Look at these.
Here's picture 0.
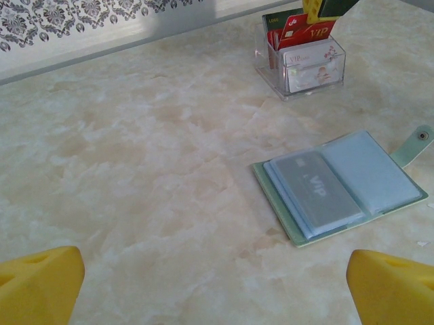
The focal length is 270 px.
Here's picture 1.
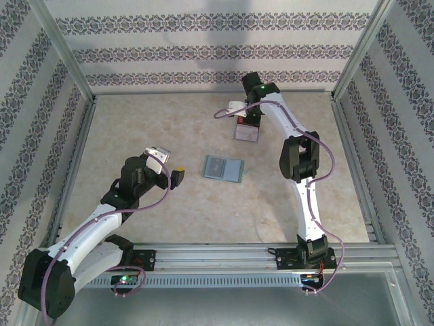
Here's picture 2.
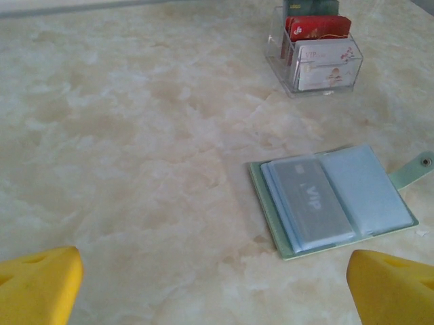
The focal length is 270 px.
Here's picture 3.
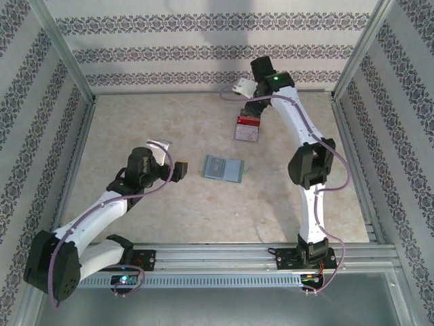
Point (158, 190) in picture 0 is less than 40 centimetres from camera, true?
Yes
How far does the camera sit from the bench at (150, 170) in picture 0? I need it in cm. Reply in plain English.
That's 31.6 centimetres.
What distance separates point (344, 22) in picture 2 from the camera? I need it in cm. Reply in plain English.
It's 36.4 centimetres away.
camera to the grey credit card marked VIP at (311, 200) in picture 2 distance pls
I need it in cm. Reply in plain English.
Roughly 26.6 centimetres from the viewpoint.
